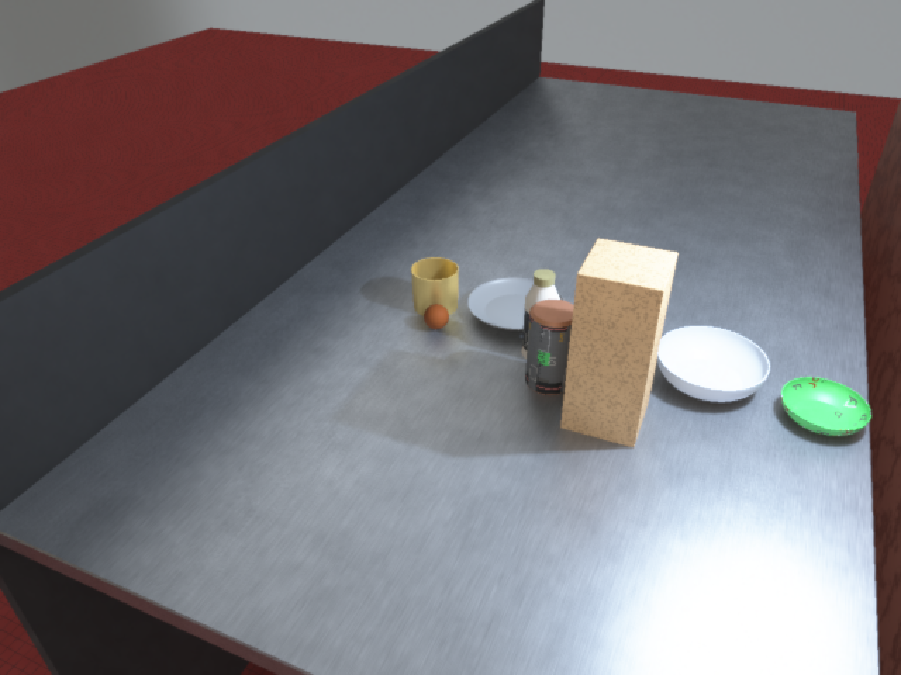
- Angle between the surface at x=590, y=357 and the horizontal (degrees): 90 degrees
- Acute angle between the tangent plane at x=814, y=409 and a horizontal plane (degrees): 0 degrees
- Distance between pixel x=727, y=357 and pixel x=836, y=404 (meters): 0.15 meters
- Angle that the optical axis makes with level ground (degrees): 35 degrees
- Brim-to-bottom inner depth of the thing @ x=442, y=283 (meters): 0.07 meters
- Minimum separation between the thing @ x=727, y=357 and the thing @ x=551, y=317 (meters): 0.12 meters
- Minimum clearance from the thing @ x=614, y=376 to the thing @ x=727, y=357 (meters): 0.03 meters
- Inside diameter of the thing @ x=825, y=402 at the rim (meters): 0.11 meters
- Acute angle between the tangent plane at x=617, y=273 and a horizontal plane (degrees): 1 degree
